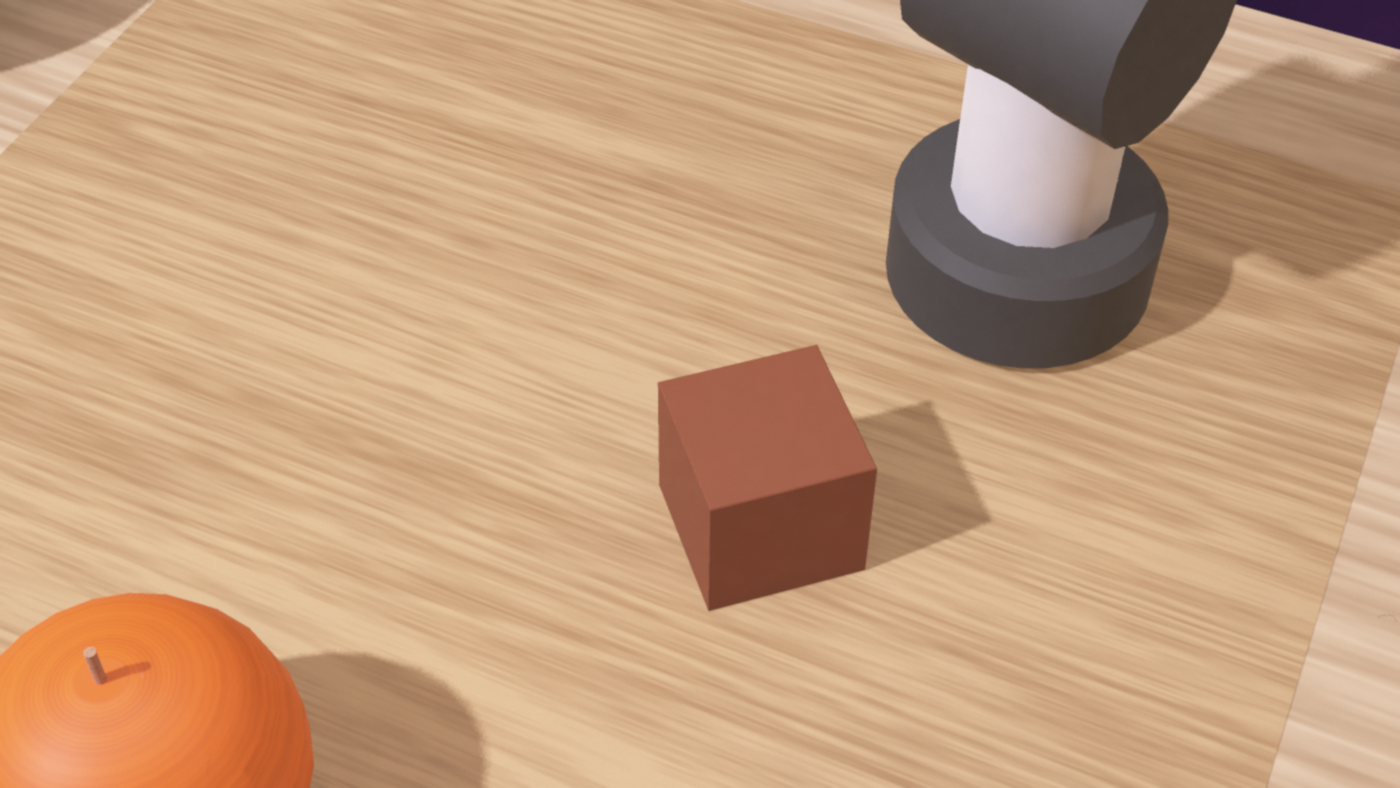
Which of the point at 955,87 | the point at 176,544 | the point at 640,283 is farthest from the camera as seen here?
the point at 955,87

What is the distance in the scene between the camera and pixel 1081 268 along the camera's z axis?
0.53 metres

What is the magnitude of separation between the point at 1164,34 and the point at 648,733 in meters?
0.21

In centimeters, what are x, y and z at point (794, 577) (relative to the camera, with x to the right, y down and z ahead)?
(2.4, 4.6, 49.9)

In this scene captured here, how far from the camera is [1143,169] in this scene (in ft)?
1.82

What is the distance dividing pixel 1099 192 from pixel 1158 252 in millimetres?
28

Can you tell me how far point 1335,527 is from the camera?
517 mm

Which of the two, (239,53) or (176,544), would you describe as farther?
(239,53)

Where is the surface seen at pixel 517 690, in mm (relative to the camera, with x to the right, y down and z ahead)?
(-44, 72, 483)

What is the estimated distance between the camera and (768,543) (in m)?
0.48

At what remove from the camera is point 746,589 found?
0.50 m

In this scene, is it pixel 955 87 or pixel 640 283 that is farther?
pixel 955 87

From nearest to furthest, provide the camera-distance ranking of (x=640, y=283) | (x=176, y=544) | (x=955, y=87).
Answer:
(x=176, y=544) < (x=640, y=283) < (x=955, y=87)

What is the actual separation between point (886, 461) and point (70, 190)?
25.9cm

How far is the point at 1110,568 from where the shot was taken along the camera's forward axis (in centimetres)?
50.8

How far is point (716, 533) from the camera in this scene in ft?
1.55

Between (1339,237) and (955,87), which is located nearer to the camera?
(1339,237)

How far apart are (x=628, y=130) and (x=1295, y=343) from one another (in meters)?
0.21

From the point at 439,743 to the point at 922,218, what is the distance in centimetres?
19.1

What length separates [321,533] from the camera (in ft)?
1.68

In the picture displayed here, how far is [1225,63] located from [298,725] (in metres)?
0.38

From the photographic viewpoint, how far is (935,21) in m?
0.49

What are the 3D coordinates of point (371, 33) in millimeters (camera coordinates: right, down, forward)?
(-106, -117, 644)
